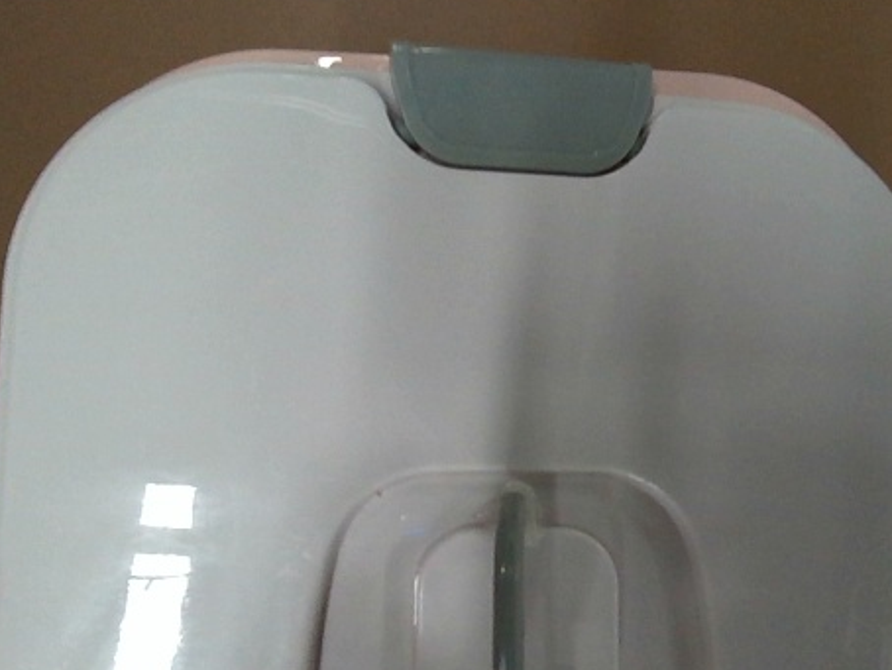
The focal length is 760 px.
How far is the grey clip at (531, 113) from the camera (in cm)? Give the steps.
Actual size ≈ 6.2 cm
Opposite edges: (397, 102), (646, 124)
Size in pixels = √((646 - 397)² + (124 - 102)²) = 250 px
Depth = focal length × actual size / size in pixels = 760 × 6.2 / 250 = 18.8 cm
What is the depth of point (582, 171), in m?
0.190
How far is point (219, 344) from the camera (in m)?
0.180
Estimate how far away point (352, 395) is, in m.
0.188
